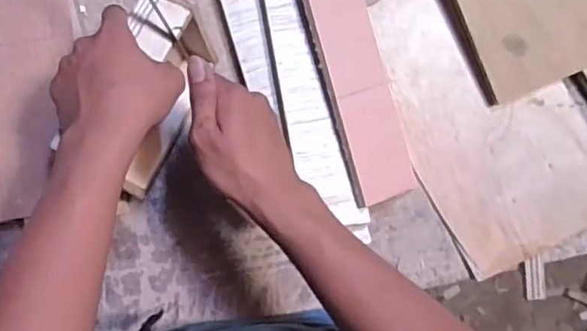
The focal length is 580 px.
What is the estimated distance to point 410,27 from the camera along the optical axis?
0.61 metres

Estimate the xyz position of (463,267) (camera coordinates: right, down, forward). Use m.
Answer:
(0.170, 0.102, 0.643)

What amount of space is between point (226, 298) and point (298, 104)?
21.1cm

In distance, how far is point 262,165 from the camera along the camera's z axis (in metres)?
0.45

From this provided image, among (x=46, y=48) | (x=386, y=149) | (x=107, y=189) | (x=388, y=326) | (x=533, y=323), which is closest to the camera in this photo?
(x=107, y=189)

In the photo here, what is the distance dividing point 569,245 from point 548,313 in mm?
935

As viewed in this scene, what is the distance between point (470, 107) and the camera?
0.63 metres

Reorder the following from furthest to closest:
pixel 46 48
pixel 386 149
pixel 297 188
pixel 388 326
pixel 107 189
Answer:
pixel 386 149, pixel 46 48, pixel 297 188, pixel 388 326, pixel 107 189

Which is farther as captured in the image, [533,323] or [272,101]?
[533,323]

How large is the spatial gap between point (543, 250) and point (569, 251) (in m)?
0.04

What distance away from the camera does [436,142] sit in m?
0.63

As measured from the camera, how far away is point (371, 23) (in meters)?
0.61

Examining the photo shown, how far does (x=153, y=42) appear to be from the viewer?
44.9cm

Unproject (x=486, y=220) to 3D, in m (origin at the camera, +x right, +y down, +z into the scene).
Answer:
(0.194, 0.053, 0.640)

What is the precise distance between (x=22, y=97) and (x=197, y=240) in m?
0.23

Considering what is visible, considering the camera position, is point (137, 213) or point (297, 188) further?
point (137, 213)

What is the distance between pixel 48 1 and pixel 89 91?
0.650ft

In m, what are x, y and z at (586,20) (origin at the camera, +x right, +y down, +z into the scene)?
(0.290, -0.148, 0.617)

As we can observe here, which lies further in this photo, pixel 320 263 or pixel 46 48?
pixel 46 48

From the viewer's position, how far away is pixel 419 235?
64.0cm

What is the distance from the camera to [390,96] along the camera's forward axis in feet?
2.01

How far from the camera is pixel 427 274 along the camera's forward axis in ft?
2.10

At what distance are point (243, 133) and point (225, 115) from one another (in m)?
0.02
